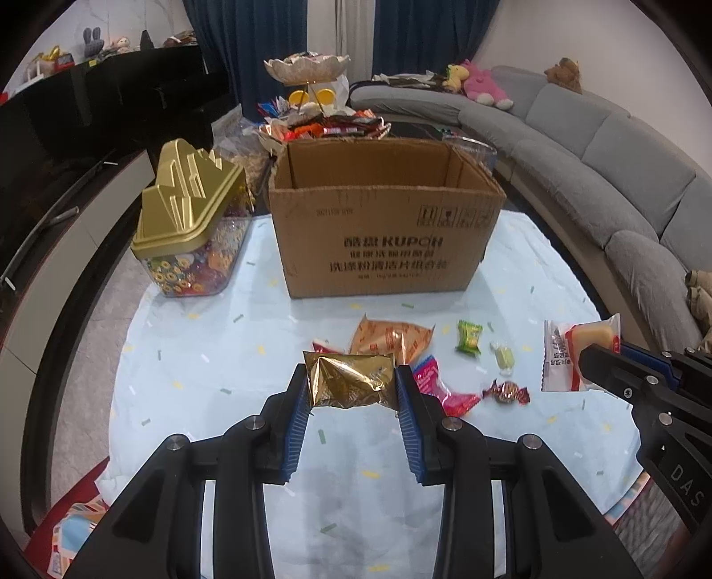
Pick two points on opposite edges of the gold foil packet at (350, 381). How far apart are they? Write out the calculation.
Real size ≈ 2.3 cm
Endpoints: (350, 408), (351, 354)
Size in pixels = √((351 − 350)² + (408 − 354)²) = 54 px
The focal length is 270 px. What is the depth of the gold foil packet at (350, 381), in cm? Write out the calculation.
Depth = focal length × real size / size in pixels = 270 × 2.3 / 54 = 11.5 cm
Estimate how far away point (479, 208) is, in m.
0.24
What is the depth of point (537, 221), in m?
1.09
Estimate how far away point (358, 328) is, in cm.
29.3
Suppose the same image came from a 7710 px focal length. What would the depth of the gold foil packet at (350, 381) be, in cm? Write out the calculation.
Depth = focal length × real size / size in pixels = 7710 × 2.3 / 54 = 328.4 cm
